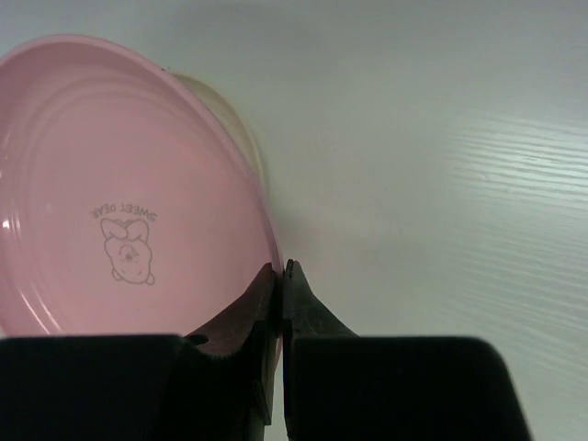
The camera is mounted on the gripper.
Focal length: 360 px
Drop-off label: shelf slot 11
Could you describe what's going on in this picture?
A dark gripper is at the rim of a pink plate with a bear drawing on it, and the plate looks tilted. Part of a round, cream-coloured object shows behind it. The rest of the view is a plain, pale surface with faint streaks of light on the right.
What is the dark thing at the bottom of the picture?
It's the black gripper, with its two fingertips meeting near the middle.
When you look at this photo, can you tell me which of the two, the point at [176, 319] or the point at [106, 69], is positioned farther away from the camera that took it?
the point at [176, 319]
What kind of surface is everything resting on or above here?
A smooth, pale surface
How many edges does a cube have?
A cube has twelve edges.
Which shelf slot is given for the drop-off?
Slot 11
